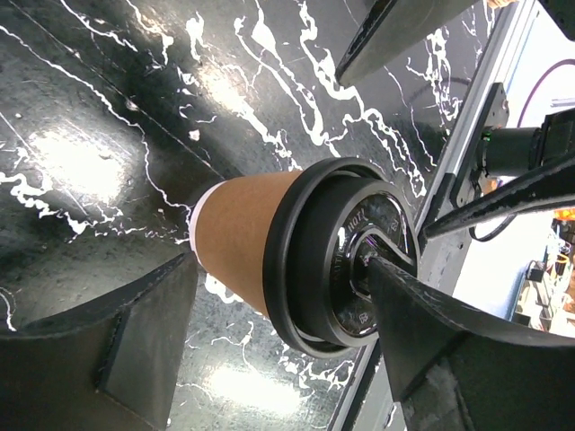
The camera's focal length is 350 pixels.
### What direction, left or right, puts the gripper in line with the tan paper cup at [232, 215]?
Left.

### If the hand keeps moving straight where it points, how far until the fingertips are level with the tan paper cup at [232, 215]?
24 millimetres.

